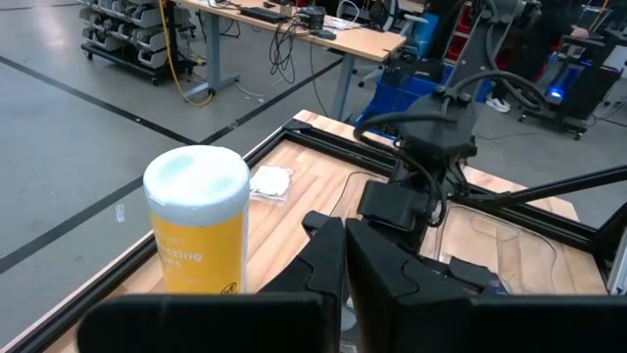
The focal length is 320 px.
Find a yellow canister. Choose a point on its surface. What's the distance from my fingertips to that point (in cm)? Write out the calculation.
Where the fingertips would meet: pixel (345, 234), depth ≈ 11.0 cm
Yellow canister: pixel (197, 176), depth ≈ 32.6 cm
Ahead = object depth - fingertip depth = 32.6 - 11.0 = 21.6 cm
Right of the fingertips ≈ -13.2 cm
Down from the fingertips ≈ -2.1 cm
Straight-line distance = sqrt(ahead^2 + right^2 + down^2) = sqrt(21.6^2 + (-13.2)^2 + (-2.1)^2) = 25.4 cm
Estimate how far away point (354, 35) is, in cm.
215.1
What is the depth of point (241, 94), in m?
2.961
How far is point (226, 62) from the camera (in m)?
3.521
